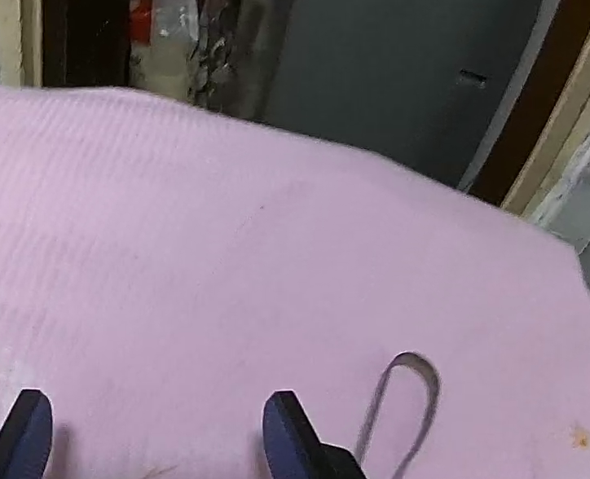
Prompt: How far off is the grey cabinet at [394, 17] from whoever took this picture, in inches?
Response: 33.0 in

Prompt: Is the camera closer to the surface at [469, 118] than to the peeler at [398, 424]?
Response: no

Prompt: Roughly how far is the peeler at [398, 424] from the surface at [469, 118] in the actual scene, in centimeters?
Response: 95.7 cm

